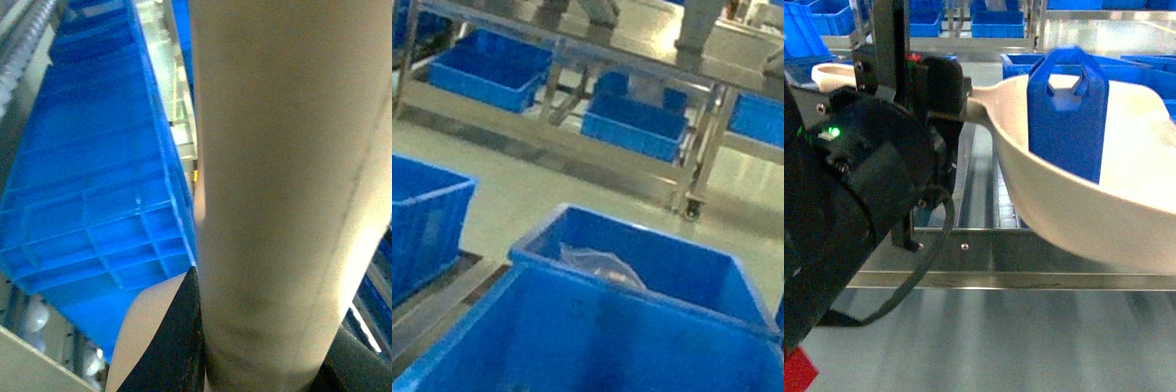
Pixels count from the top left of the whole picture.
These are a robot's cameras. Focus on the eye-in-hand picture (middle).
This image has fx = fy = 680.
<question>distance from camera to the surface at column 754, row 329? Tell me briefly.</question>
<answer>I'd estimate 78.7 cm.</answer>
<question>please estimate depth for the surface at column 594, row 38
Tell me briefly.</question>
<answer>The camera is 113.1 cm from the surface at column 594, row 38.</answer>
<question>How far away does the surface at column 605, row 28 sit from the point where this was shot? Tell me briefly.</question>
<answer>Its depth is about 113.2 cm.</answer>
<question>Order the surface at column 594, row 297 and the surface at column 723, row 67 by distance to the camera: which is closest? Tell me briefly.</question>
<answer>The surface at column 594, row 297 is nearer.</answer>
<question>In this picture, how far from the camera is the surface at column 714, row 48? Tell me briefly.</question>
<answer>110.9 cm from the camera.</answer>
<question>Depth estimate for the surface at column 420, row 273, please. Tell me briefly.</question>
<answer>It's roughly 106.8 cm from the lens.</answer>
